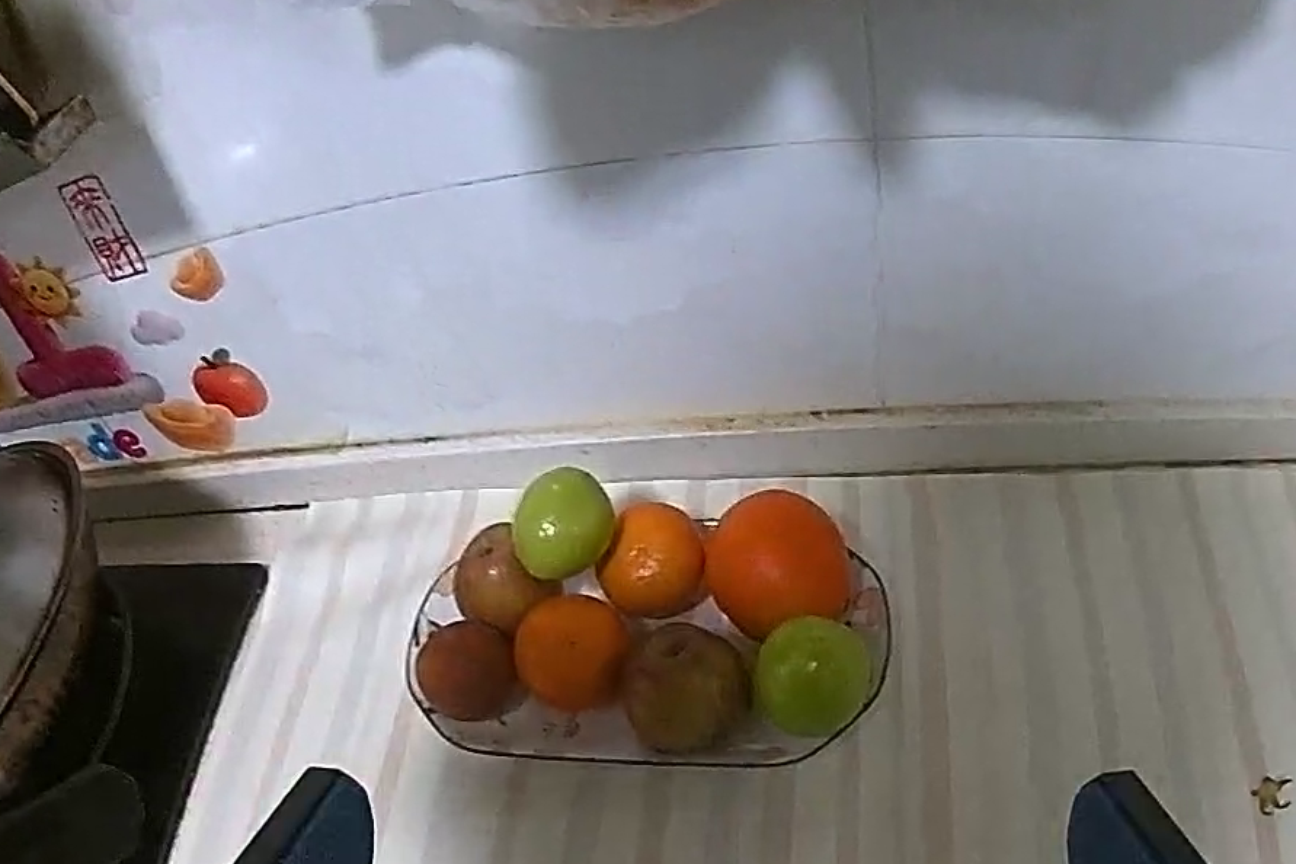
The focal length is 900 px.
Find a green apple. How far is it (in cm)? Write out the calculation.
Pixel: (565, 520)
Endpoints: (514, 546), (609, 499)
Span in the image = √((609 − 514)² + (546 − 499)²) = 106 px
Real span ≈ 5.7 cm
Distance = focal length × real span ÷ span in the image = 900 × 5.7 ÷ 106 = 48.4 cm
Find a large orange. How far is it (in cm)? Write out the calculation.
Pixel: (776, 553)
Endpoints: (707, 580), (844, 541)
Span in the image = √((844 − 707)² + (580 − 541)²) = 142 px
Real span ≈ 7.4 cm
Distance = focal length × real span ÷ span in the image = 900 × 7.4 ÷ 142 = 46.9 cm
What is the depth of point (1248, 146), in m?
0.379
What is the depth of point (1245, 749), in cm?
42.1
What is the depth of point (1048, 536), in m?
0.529
